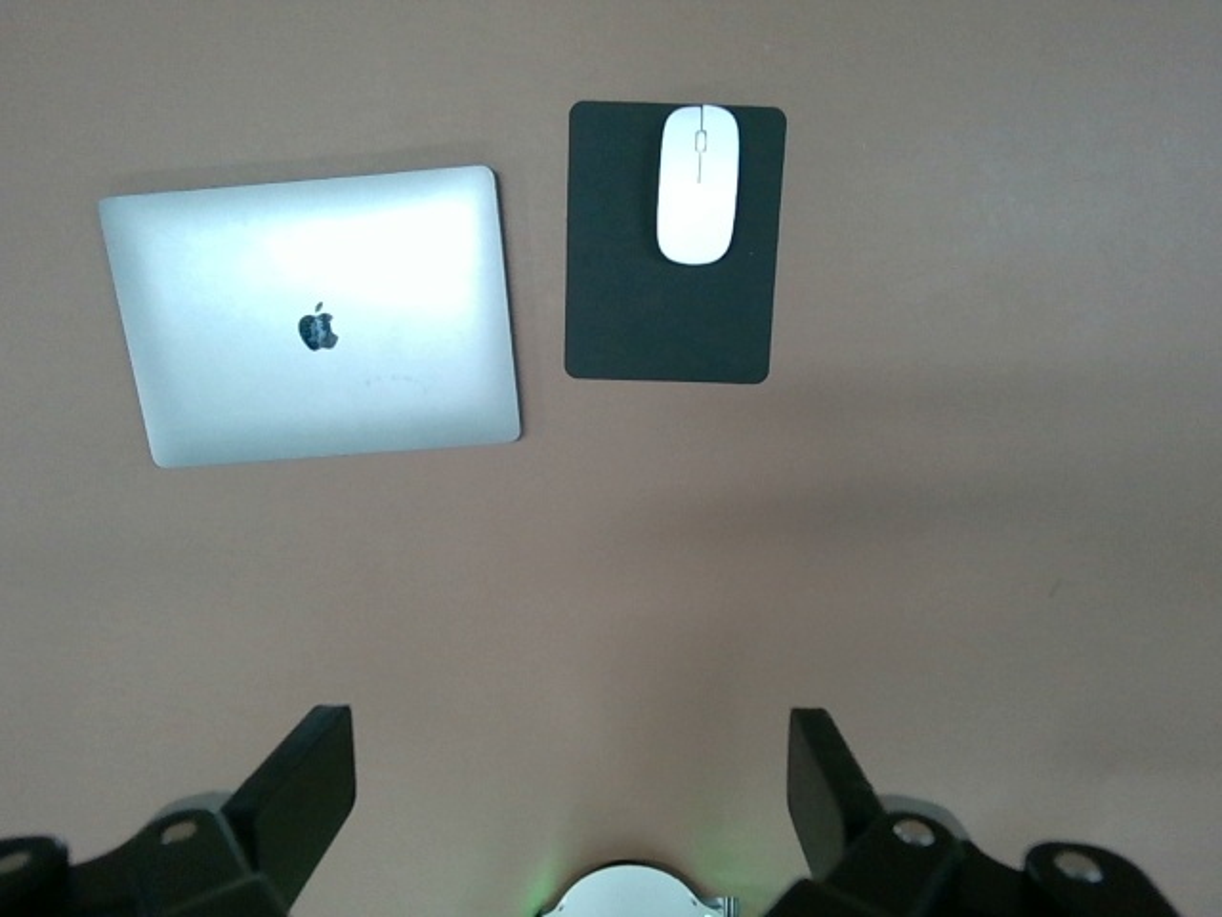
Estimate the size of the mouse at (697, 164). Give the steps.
True size ≈ 11.3 cm
Endpoints: (697, 106), (697, 264)
Size in pixels = 264 - 106 = 158 px
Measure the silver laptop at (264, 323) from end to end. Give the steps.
True size ≈ 30.8 cm
Endpoints: (126, 335), (506, 303)
Size in pixels = sqrt((506 - 126)^2 + (335 - 303)^2) = 381 px
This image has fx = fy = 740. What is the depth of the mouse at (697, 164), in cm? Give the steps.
Distance = focal length * true size / size in pixels = 740 * 11.3 / 158 = 52.9 cm
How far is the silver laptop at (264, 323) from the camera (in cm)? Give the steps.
Distance = focal length * true size / size in pixels = 740 * 30.8 / 381 = 59.8 cm
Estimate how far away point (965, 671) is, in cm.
66.0
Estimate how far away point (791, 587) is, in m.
0.64
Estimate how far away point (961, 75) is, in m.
0.55
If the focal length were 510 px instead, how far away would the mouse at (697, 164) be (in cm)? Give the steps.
Distance = focal length * true size / size in pixels = 510 * 11.3 / 158 = 36.5 cm
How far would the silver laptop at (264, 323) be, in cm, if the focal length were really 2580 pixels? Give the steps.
Distance = focal length * true size / size in pixels = 2580 * 30.8 / 381 = 208.6 cm
